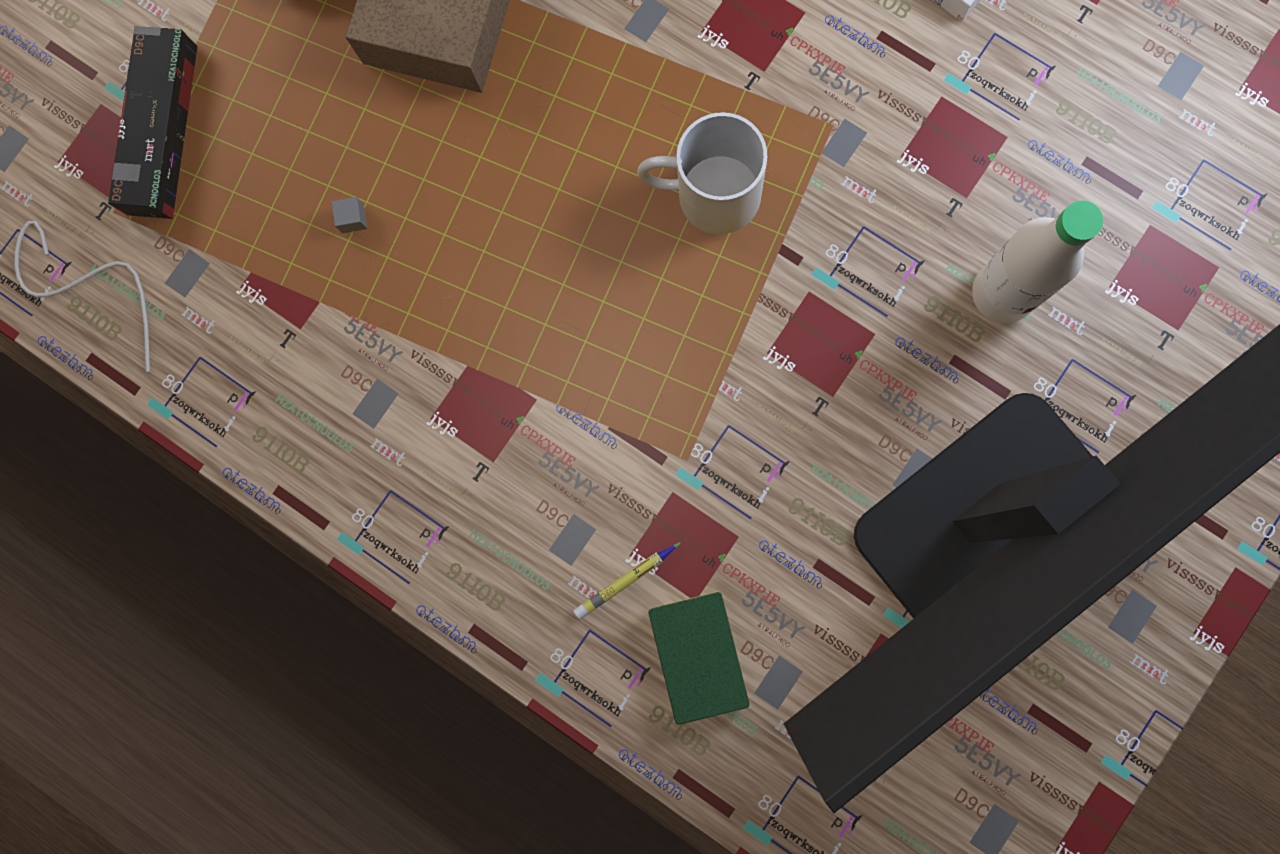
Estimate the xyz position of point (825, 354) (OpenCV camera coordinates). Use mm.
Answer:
(174, -68, 1117)

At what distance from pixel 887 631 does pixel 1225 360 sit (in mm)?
399

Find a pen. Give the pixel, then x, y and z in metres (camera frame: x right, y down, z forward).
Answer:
[622, 582], at (-0.016, 0.142, 1.091)

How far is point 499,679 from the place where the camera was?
3.600 ft

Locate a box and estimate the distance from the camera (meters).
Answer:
(153, 122), 1.138 meters

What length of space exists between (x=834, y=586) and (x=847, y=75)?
488 mm

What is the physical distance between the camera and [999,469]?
108.6 cm

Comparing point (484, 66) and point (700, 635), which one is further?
point (484, 66)

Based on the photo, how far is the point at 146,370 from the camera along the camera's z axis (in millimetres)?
1145

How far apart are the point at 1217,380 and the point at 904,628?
1.010 feet

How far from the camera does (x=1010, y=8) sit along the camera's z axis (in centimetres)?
114.8

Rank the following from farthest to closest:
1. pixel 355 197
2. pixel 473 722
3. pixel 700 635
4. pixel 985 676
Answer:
pixel 473 722, pixel 355 197, pixel 700 635, pixel 985 676

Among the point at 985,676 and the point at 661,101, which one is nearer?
the point at 985,676

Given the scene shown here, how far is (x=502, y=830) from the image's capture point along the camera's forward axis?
1.353 meters

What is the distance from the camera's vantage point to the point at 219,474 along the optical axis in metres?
1.134

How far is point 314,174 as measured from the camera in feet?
3.819

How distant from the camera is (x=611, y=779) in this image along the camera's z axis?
1918 mm

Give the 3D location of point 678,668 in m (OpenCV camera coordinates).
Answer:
(0.034, 0.215, 1.063)

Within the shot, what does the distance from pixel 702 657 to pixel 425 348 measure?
389 millimetres
